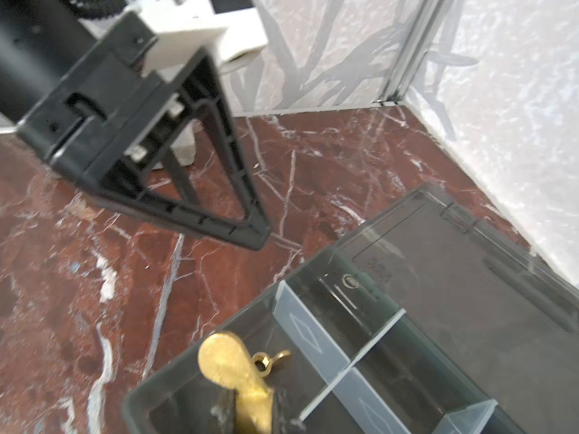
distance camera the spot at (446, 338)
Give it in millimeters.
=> Roughly 304 mm.
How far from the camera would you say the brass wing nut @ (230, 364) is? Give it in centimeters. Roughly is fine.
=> Close to 9 cm.
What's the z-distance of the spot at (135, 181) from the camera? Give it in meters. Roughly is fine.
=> Its depth is about 0.11 m.
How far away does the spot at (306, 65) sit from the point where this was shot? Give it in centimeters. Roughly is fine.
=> The depth is 53 cm.
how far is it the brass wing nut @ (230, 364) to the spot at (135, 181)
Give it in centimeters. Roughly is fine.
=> Roughly 7 cm.
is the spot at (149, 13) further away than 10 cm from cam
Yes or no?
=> Yes
